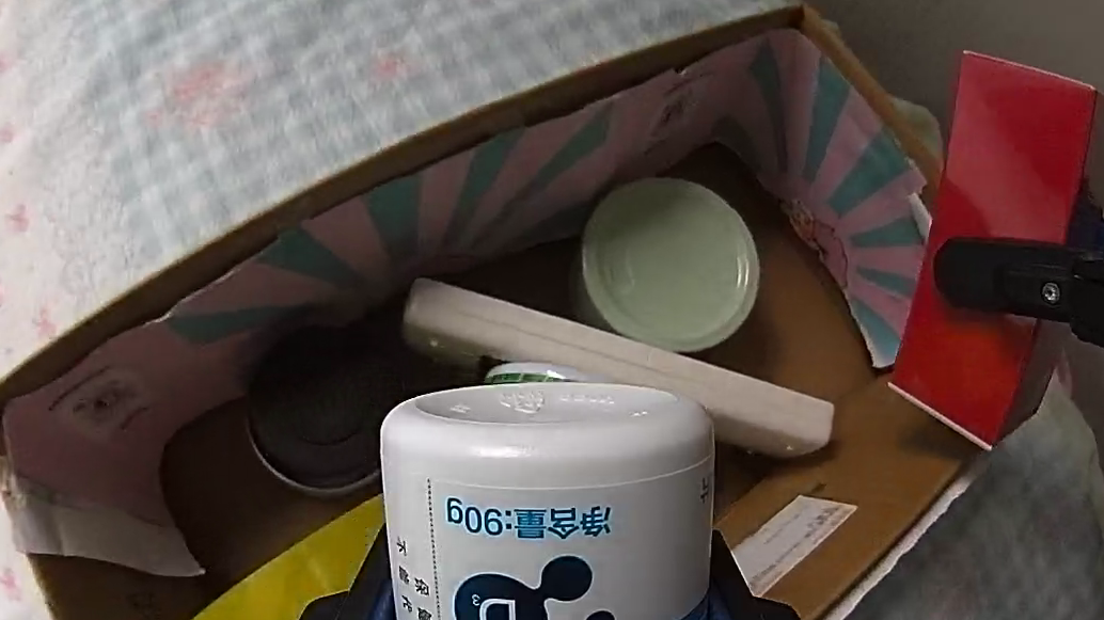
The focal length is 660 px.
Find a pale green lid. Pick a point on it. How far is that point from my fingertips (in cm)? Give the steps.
Where the fingertips would meet: at (553, 549), depth ≈ 13.1 cm
Pale green lid: at (668, 266), depth ≈ 23.9 cm
Ahead = object depth - fingertip depth = 23.9 - 13.1 = 10.8 cm
Right of the fingertips ≈ 4.3 cm
Down from the fingertips ≈ -7.6 cm
Total distance = sqrt(ahead^2 + right^2 + down^2) = sqrt(10.8^2 + 4.3^2 + (-7.6)^2) = 13.9 cm
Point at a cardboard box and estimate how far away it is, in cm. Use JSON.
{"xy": [887, 459], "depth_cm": 21.0}
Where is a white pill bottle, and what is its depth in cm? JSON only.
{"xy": [550, 517], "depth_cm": 8.5}
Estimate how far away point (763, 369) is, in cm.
28.2
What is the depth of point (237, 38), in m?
0.276
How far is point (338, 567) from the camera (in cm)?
15.2
